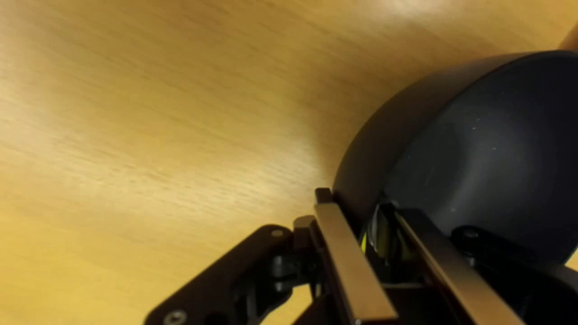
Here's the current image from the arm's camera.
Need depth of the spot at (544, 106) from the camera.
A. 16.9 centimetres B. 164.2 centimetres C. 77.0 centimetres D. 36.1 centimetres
A
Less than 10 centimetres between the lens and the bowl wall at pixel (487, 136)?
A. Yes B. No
B
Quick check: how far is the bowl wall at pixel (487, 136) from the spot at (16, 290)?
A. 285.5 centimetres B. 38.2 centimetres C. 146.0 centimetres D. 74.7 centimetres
B
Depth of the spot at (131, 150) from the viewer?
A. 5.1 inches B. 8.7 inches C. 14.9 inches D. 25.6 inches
B
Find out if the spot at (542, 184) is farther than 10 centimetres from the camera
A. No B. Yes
B
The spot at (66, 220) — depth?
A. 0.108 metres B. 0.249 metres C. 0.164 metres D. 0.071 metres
B
